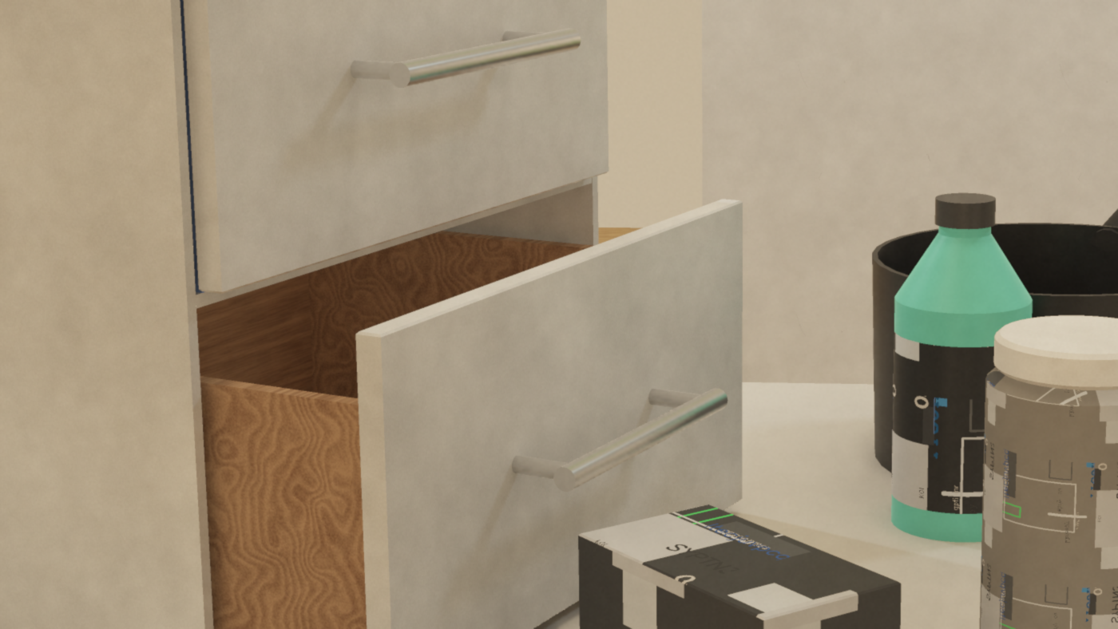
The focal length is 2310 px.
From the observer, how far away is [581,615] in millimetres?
989

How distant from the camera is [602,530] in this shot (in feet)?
3.23

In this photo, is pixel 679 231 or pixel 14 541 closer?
pixel 14 541

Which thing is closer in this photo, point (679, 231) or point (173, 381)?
point (173, 381)

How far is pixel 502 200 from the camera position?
112.5 centimetres

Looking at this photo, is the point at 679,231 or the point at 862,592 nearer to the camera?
the point at 862,592

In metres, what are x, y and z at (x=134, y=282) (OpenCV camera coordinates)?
(-0.175, -0.013, 0.953)

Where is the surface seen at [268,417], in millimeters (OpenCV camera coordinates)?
(-119, 42, 945)

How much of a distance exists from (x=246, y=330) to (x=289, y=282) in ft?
0.15

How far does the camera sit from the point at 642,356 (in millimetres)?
1100

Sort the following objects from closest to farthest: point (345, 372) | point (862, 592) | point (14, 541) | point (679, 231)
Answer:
point (862, 592) < point (14, 541) < point (679, 231) < point (345, 372)

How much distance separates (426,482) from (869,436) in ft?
1.54

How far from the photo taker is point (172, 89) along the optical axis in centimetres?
92.2

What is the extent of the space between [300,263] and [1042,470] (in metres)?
0.32

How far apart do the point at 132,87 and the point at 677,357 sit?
0.33m

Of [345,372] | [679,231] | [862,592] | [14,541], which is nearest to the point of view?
[862,592]

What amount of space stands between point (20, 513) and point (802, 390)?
0.59 m

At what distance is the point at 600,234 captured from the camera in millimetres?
5644

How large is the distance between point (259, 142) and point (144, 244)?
0.06 m

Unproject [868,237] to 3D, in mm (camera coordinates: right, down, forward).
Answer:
(340, -85, 2537)

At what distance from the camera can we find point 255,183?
0.95 metres

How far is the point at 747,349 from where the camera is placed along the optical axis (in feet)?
8.47

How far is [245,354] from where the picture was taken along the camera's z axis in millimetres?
1274
